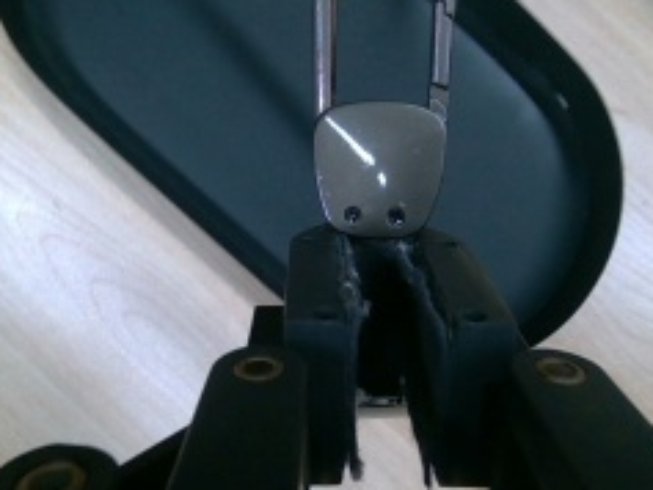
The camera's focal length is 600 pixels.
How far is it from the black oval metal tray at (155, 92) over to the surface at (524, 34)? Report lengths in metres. 0.164 metres
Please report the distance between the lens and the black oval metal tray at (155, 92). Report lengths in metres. 0.269 metres
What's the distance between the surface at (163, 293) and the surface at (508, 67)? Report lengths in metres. 0.187 metres
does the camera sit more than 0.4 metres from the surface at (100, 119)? no
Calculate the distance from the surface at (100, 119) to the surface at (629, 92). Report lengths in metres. 0.243 metres
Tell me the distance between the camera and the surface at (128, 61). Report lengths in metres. 0.269 metres
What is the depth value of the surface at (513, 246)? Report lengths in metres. 0.275 metres
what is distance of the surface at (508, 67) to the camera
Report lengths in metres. 0.272 metres
